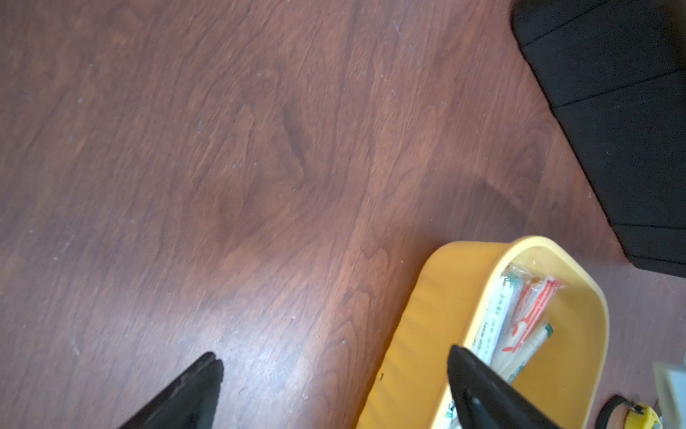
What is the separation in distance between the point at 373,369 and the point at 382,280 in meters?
0.063

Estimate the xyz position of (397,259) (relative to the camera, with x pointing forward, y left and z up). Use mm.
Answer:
(184, -45, -30)

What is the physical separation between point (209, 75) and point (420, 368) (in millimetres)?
202

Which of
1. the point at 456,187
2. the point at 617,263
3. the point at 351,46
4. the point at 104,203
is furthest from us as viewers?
the point at 617,263

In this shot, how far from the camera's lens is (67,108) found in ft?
0.354

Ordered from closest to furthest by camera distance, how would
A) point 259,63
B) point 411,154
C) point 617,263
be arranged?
point 259,63 → point 411,154 → point 617,263

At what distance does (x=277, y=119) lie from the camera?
0.144 m

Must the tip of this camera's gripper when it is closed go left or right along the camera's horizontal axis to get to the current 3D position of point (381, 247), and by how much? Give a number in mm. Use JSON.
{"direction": "right", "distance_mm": 31}

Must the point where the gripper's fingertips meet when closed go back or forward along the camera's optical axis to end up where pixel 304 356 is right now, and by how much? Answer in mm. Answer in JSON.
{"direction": "forward", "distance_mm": 64}

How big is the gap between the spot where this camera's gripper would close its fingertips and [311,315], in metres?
0.068

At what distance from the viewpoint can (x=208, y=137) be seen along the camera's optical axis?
13.0cm

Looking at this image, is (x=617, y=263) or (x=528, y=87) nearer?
(x=528, y=87)

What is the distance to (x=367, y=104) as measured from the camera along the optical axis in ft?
0.547

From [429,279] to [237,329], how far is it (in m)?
0.132

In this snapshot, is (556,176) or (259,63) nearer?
(259,63)

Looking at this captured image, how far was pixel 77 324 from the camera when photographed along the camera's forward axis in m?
0.114

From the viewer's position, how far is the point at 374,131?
0.170 meters

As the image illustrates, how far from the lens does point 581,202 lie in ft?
0.926

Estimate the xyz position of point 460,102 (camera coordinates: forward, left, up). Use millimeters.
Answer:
(200, -101, 89)

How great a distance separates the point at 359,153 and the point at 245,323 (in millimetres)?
124

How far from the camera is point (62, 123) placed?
108mm

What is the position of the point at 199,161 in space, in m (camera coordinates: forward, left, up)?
(0.129, 0.075, 0.028)

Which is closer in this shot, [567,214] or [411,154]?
[411,154]

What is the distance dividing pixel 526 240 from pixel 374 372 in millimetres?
135

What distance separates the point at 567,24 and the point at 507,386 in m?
0.252

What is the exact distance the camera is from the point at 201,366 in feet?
0.250

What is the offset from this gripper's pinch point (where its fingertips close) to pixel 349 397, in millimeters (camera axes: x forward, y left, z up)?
(80, -8, -72)
